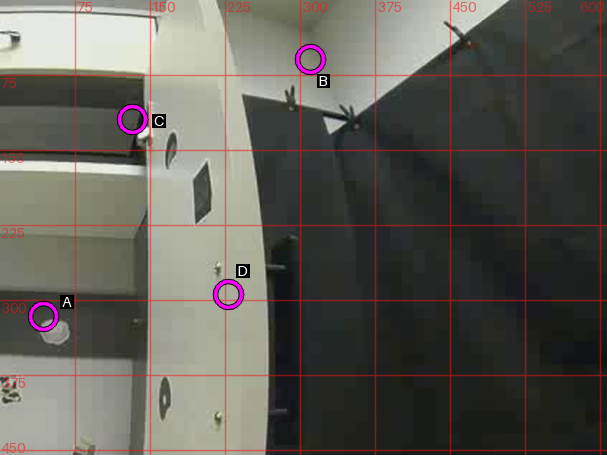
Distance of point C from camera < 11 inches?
No.
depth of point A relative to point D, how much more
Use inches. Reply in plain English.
Along the optical axis, point A is offset behind point D by 14.8 inches.
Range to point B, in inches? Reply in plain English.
From the viewpoint of this photo, point B is 87.8 inches away.
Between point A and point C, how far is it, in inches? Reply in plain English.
The distance of point C from point A is about 15.4 inches.
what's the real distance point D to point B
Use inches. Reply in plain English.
Between point D and point B, the distance is 87.2 inches.
